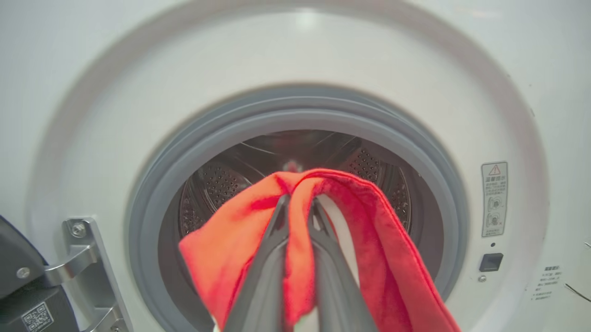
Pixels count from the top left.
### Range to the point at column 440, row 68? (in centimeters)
It's 17.0cm away.

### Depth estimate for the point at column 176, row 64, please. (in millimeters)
153mm or so.

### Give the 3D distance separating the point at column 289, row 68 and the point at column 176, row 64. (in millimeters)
~78mm

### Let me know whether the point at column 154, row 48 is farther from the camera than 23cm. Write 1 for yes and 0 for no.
0

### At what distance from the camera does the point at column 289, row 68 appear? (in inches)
Roughly 6.2in from the viewpoint.

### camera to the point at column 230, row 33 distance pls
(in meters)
0.151m.

